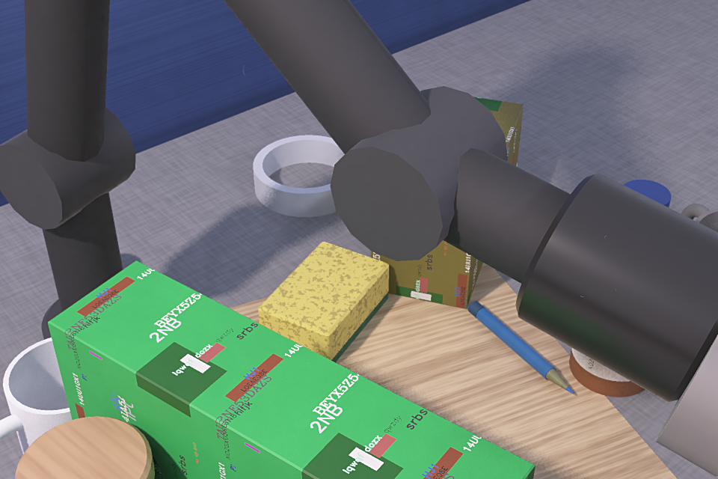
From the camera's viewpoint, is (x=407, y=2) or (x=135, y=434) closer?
(x=135, y=434)

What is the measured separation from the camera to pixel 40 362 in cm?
62.7

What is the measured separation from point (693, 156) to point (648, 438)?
0.356 metres

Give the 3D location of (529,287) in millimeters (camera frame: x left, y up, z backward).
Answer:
(-71, -20, -426)

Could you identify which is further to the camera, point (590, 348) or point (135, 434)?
point (135, 434)

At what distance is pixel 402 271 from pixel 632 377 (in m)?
0.347

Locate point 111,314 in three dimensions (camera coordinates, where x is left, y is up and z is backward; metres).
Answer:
(0.122, -0.037, -0.507)

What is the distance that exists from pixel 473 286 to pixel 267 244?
17.2 centimetres

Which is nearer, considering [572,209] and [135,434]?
[572,209]

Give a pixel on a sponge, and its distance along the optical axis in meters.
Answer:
(327,299), 0.721 meters

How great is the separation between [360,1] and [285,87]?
13.7cm

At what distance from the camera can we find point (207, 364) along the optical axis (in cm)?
47.8

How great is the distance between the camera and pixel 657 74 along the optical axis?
3.463 feet

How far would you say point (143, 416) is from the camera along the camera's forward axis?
492mm

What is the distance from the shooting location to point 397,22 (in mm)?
1262

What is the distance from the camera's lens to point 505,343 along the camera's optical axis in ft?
2.391

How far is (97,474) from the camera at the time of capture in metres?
0.469

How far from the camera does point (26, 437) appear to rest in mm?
595
